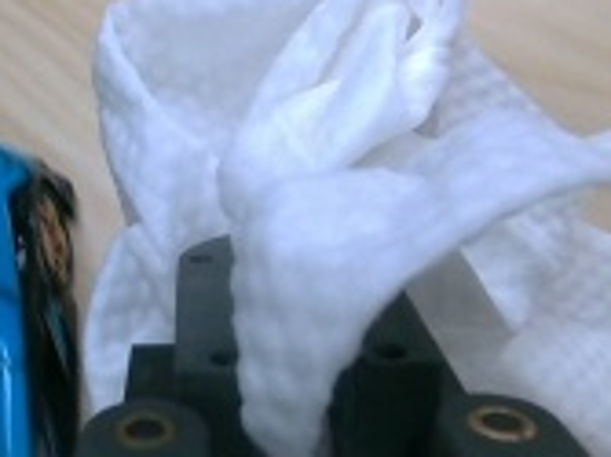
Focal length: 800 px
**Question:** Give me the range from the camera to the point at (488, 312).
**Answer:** 0.105 m

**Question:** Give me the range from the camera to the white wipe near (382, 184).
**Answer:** 0.079 m

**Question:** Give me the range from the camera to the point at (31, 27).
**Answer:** 0.201 m

